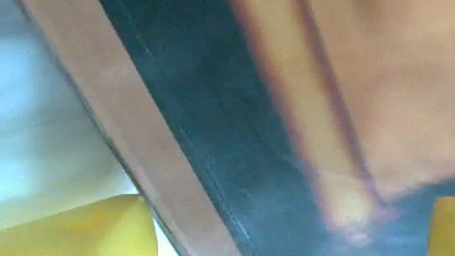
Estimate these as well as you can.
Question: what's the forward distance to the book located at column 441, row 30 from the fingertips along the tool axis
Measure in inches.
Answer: 0.7 in.

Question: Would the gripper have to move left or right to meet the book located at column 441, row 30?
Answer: Right.

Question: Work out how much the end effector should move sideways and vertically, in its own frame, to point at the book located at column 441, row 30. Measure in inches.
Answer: 1.0 in to the right and 1.1 in up.

